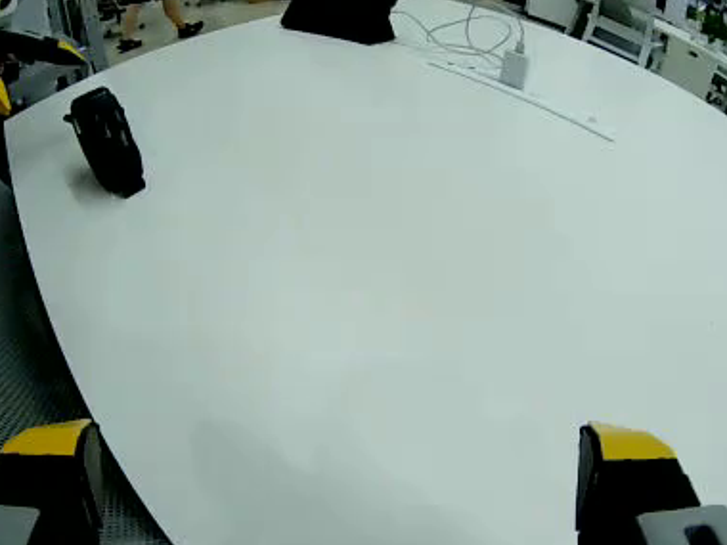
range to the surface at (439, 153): 388mm
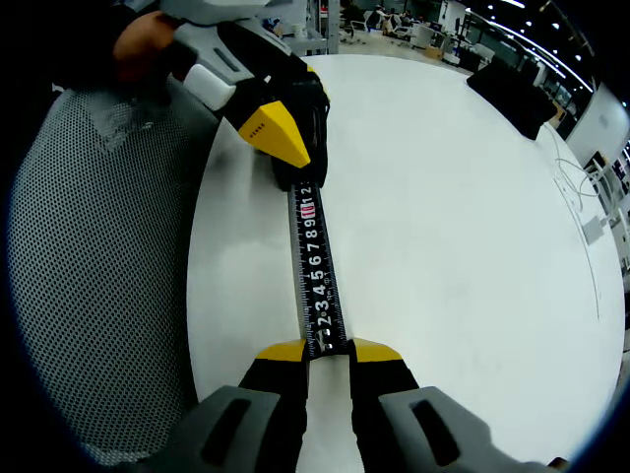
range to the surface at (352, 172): 184mm
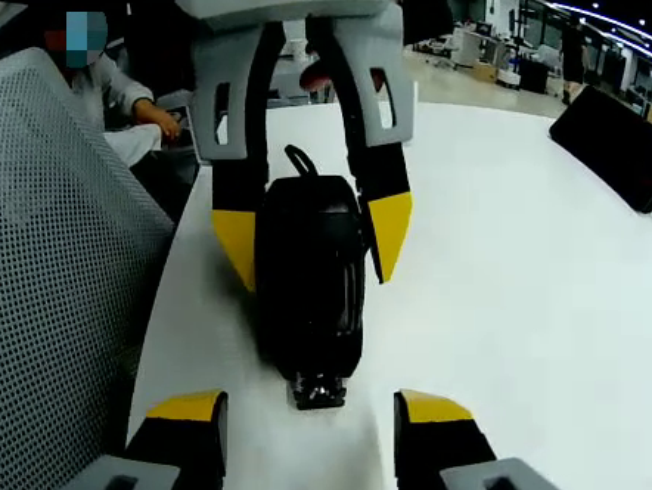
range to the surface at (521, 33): 3690mm
